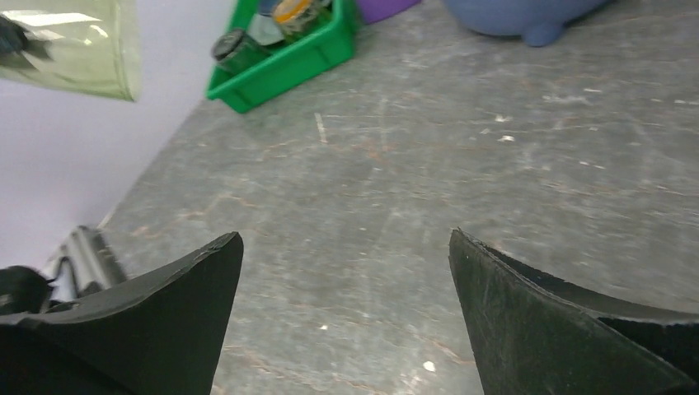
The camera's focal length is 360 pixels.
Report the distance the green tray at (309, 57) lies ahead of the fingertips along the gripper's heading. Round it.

Approx. 39 centimeters.

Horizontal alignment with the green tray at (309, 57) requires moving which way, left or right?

Left, as far as I can tell.

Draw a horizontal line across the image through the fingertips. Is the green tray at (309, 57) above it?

Yes.

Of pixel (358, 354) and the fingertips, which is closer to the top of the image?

The fingertips are nearer the top of the image than pixel (358, 354).

